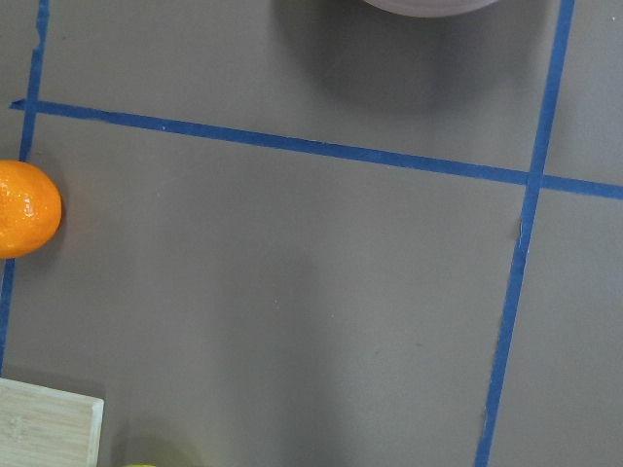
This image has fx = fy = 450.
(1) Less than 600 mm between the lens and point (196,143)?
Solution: yep
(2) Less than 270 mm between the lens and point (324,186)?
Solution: nope
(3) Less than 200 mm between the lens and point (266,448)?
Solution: nope
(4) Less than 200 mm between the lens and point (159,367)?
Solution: nope
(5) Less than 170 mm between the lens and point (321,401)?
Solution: nope
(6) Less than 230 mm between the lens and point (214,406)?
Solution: nope
